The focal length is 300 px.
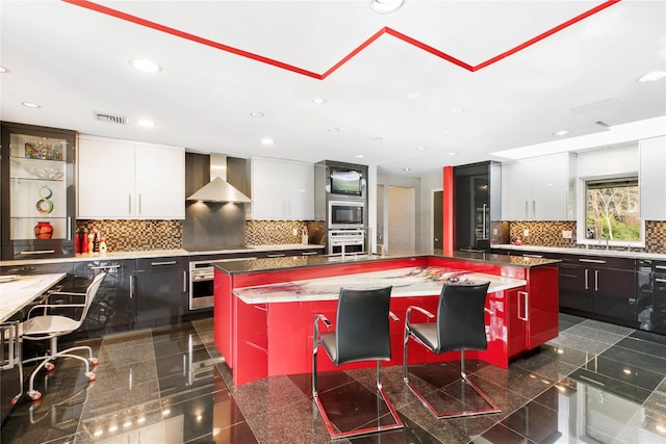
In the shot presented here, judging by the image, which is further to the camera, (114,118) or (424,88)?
(114,118)

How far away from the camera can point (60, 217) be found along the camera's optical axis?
367 centimetres

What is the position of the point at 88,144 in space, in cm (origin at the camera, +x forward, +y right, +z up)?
(388, -311, 99)

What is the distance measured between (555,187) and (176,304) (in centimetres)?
611

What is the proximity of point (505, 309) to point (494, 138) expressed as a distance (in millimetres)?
2321

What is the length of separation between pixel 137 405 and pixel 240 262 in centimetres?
135

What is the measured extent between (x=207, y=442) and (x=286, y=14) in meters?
2.56

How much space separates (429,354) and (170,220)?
4.08m

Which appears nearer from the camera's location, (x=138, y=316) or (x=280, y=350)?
(x=280, y=350)

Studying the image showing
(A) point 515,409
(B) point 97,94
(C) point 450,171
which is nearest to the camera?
(A) point 515,409

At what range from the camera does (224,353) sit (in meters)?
2.79

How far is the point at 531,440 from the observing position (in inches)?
74.7

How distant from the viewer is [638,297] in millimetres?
3867

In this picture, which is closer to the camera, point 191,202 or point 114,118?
point 114,118

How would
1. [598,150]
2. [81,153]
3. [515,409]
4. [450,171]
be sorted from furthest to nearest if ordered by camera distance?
[450,171] > [598,150] > [81,153] > [515,409]

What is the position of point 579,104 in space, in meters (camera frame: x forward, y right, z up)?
(2.88, 2.32, 1.11)

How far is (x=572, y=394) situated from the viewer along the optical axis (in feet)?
7.91

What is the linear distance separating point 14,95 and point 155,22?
1992 millimetres

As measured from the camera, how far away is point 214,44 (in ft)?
6.28

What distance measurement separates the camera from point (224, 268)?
263cm

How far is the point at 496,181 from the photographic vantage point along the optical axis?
5.71 meters

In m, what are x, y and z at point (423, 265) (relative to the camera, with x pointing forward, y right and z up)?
(3.56, 1.05, -0.51)

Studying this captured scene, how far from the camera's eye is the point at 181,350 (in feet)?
10.7
